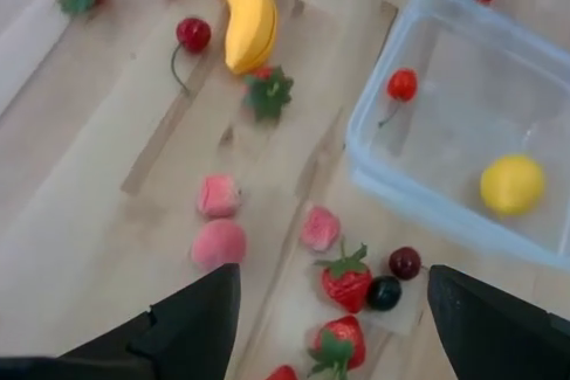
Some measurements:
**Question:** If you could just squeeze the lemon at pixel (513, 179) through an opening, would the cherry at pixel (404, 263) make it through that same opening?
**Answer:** Yes.

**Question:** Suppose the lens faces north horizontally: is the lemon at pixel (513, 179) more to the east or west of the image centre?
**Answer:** East.

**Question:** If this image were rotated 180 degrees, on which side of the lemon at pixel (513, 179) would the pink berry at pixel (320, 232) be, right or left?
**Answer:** Right.

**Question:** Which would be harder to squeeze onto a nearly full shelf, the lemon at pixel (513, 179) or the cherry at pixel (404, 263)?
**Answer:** The lemon.

